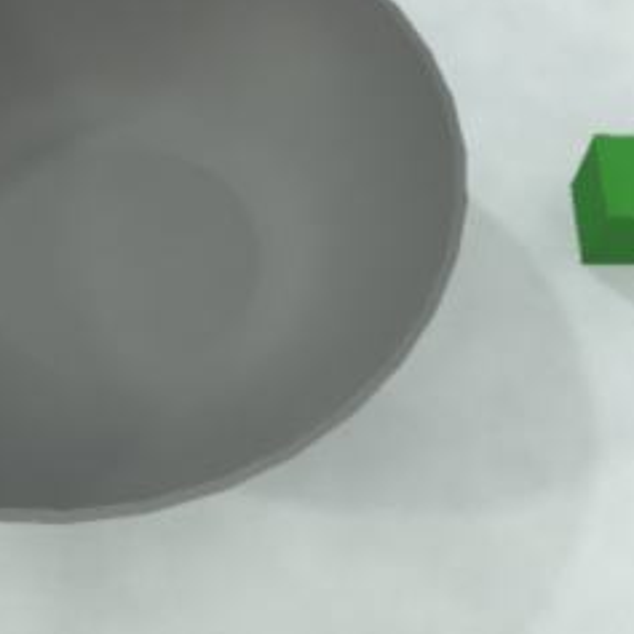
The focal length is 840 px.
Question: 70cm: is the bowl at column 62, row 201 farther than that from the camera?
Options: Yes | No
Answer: No

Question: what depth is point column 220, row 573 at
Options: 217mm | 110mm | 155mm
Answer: 217mm

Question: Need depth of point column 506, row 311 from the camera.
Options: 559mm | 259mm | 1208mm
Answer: 259mm

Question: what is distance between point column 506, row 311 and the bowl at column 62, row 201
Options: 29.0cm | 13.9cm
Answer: 13.9cm

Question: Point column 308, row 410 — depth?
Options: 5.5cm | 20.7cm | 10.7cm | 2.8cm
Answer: 20.7cm

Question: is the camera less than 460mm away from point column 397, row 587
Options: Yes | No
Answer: Yes

